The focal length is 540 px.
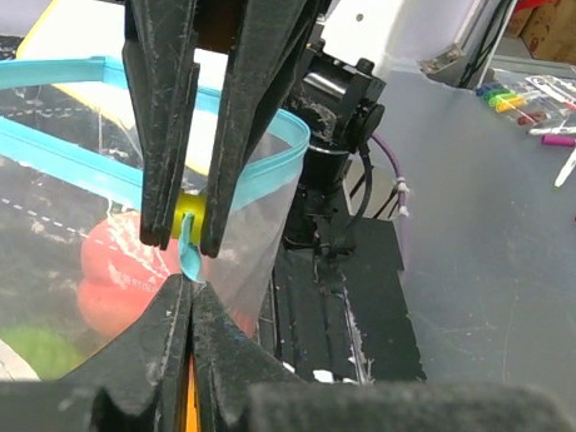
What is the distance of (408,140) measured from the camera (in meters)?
0.690

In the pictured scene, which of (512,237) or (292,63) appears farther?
(512,237)

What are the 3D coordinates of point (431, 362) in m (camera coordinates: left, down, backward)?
(-0.117, 0.122, -0.470)

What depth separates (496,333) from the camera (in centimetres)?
50.8

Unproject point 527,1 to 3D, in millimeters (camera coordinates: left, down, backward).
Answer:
(-312, -283, -777)

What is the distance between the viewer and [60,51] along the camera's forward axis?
0.577 meters

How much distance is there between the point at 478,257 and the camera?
573 millimetres

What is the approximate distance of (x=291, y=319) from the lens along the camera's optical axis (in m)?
0.467

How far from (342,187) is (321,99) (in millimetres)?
130

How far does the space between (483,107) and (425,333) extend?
1.333 ft

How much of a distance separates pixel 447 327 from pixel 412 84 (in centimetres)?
40.0

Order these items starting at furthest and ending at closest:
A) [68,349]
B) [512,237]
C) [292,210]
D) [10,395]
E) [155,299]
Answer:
[512,237] > [292,210] > [68,349] > [155,299] > [10,395]

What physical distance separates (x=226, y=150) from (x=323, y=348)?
345 millimetres

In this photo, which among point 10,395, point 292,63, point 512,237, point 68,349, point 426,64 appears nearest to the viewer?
point 10,395

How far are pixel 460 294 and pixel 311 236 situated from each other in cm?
14.6

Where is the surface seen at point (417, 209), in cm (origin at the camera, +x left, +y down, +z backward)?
(-13.4, -0.6, -60.2)

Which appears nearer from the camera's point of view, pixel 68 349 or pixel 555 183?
pixel 68 349

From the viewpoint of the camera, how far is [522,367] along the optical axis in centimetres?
49.0

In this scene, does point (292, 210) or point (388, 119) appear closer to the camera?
point (292, 210)

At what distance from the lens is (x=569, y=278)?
58.2 cm

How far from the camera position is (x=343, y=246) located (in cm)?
52.7

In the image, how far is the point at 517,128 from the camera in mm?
758

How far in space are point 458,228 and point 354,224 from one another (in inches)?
5.84
